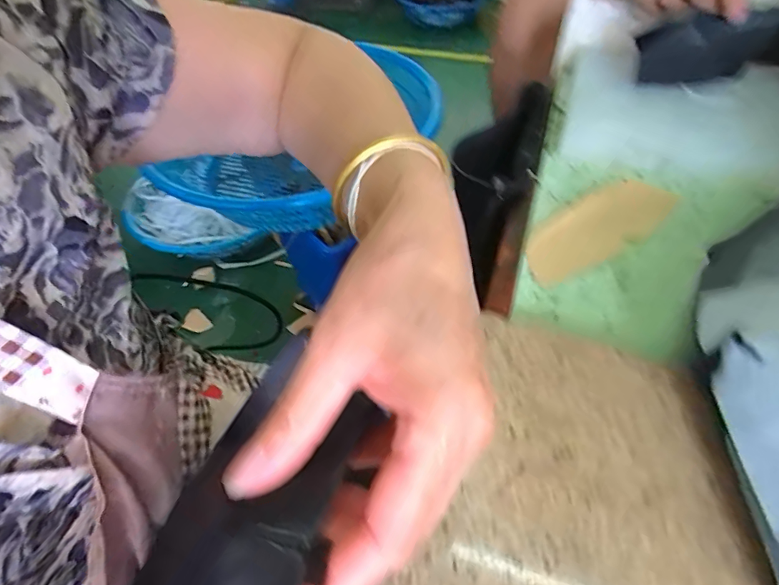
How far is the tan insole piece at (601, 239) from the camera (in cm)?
36.4
